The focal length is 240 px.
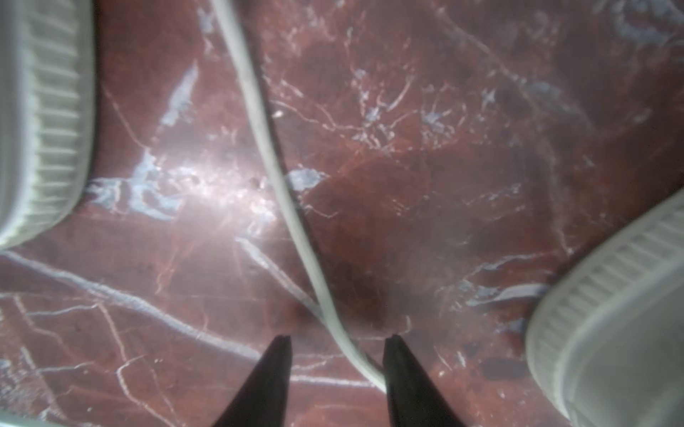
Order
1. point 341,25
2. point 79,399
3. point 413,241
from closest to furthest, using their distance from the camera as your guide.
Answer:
point 341,25 < point 413,241 < point 79,399

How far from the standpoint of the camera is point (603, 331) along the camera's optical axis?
0.080m

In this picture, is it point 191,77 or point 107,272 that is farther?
point 107,272

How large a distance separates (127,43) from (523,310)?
171 mm

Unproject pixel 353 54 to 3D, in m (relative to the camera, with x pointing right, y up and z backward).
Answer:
(0.005, 0.044, -0.072)

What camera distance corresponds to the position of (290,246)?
0.306ft

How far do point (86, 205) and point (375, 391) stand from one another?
144 millimetres

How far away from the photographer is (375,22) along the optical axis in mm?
70

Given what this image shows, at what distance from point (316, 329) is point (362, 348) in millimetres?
23

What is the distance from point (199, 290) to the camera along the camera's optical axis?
10.0 centimetres

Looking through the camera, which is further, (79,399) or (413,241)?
(79,399)

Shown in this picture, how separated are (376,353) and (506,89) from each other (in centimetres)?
11.0

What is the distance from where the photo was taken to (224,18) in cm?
6.9

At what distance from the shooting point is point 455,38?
71 millimetres

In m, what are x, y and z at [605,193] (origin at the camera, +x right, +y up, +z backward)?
(0.098, 0.006, -0.087)

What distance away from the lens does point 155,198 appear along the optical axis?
0.087m

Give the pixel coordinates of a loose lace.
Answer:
(259,111)

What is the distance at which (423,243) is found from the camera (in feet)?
0.306
